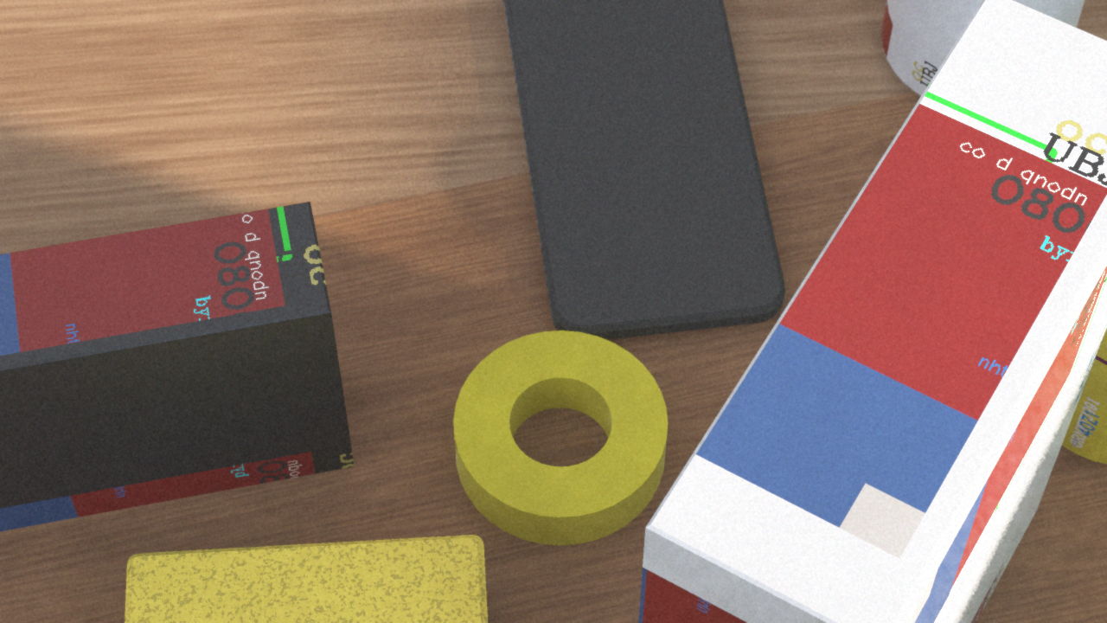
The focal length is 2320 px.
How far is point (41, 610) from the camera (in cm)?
70.8
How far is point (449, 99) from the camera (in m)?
0.814
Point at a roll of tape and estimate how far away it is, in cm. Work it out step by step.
Position in the image: (561, 491)
Endpoints: (560, 330), (560, 544)
Apparent span = 544 - 330 = 214 px
Actual span: about 7.0 cm
Depth = focal length * actual span / apparent span = 2320 * 7.0 / 214 = 75.9 cm
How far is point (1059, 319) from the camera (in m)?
0.506
